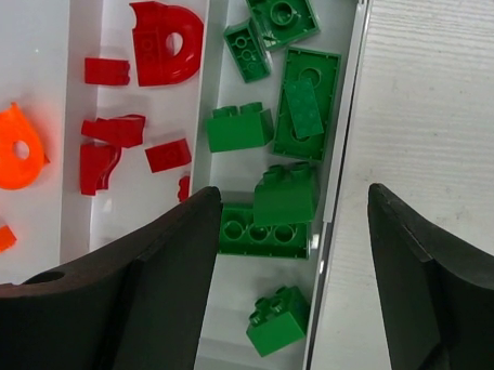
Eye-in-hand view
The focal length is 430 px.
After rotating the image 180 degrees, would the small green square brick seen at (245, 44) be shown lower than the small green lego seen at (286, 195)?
yes
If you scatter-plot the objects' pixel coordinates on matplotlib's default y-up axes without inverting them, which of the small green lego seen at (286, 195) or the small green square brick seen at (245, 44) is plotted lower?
the small green square brick
